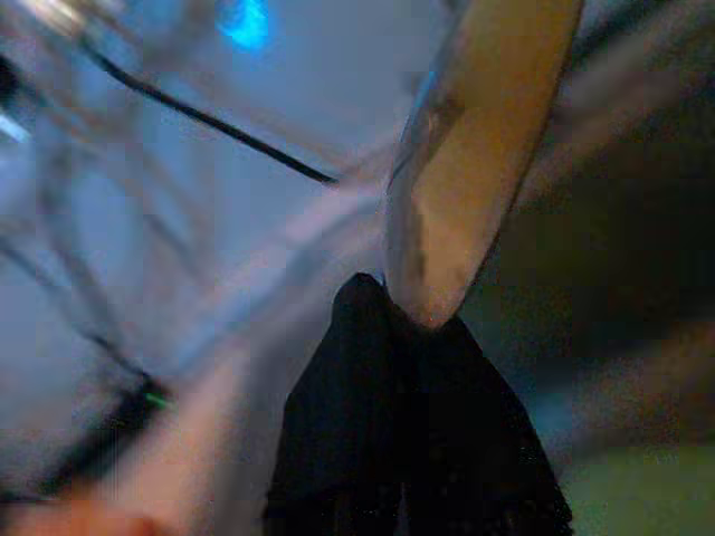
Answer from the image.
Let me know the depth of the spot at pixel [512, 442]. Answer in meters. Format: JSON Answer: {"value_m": 0.061}
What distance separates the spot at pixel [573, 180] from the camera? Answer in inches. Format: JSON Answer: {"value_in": 9.8}
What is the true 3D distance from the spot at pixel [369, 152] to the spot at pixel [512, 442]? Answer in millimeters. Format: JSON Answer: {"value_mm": 310}
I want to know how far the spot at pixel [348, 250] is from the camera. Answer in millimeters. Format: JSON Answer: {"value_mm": 363}
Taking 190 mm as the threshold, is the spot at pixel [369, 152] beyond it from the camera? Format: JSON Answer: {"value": true}
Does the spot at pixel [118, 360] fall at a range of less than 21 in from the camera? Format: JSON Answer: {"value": true}
